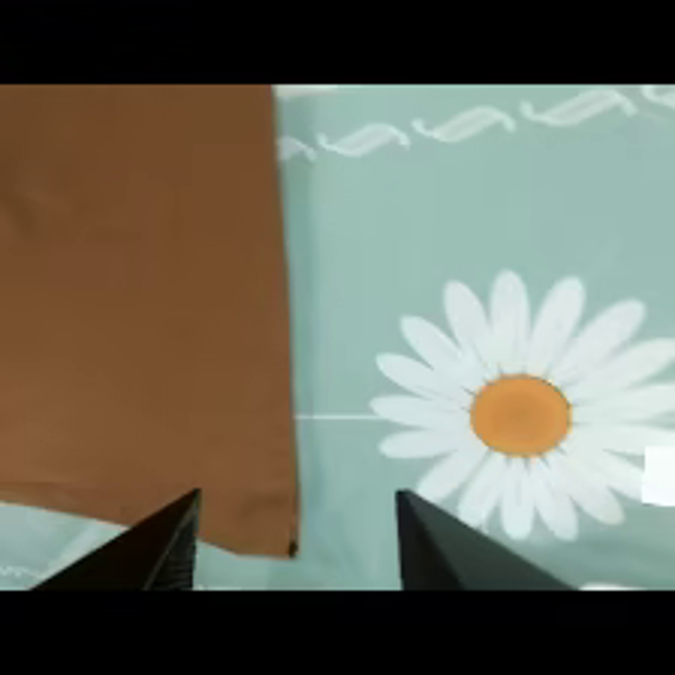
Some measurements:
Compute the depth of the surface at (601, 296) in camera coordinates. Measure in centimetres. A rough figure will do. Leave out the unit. 25
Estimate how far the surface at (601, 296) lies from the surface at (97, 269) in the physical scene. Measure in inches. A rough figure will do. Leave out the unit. 8
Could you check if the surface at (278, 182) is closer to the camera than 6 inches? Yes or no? no
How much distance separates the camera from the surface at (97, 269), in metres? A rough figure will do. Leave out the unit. 0.32
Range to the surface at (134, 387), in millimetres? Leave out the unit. 346
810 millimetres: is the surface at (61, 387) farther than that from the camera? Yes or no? no
